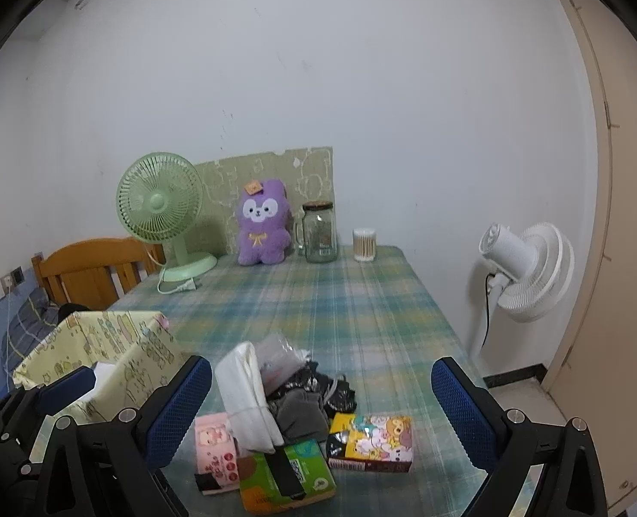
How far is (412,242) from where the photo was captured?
0.739 metres

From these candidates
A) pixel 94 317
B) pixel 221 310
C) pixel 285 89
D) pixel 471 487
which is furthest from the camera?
pixel 285 89

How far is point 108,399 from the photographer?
0.476 feet

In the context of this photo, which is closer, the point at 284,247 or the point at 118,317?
the point at 118,317

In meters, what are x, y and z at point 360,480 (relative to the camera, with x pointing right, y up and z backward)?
(0.035, -0.185, -0.162)

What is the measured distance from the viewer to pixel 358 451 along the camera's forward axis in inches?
6.78

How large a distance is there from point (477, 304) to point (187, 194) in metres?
0.939

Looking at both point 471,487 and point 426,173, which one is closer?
point 471,487

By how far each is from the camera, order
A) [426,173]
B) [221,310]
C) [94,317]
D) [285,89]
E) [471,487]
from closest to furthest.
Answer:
[471,487] < [94,317] < [221,310] < [285,89] < [426,173]

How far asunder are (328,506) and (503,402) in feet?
3.969

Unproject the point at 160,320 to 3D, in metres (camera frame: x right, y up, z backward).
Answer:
(-0.180, -0.067, -0.257)

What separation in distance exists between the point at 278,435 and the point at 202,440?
0.313ft

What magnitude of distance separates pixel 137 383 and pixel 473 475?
1.059 ft

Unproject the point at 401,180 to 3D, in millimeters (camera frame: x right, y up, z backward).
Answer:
(226, 218, -683)

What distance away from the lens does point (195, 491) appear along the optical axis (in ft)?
0.477

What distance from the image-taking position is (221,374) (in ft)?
0.687

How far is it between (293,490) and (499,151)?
910mm

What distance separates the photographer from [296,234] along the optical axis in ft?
2.417

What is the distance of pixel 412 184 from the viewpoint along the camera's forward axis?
0.686 meters

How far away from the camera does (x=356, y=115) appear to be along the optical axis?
63.0 cm

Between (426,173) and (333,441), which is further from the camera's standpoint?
(426,173)

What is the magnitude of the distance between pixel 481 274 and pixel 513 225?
0.668 feet

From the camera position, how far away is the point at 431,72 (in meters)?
0.567
